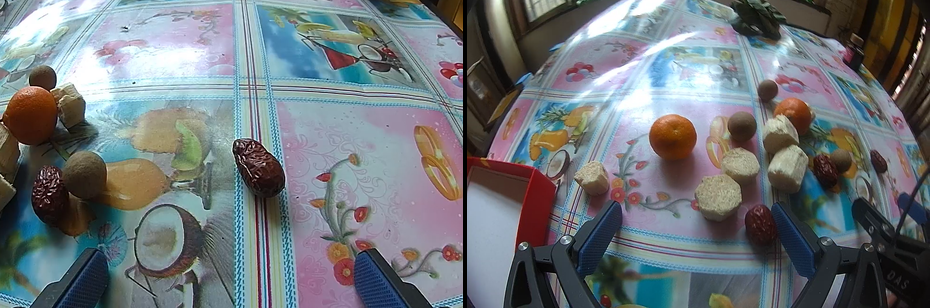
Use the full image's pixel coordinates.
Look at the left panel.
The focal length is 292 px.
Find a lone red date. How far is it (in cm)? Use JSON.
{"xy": [258, 167], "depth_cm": 12.2}
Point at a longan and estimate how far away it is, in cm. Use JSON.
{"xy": [84, 168], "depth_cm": 11.9}
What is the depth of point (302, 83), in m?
0.178
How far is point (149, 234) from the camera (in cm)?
12.0
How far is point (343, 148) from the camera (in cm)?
14.7
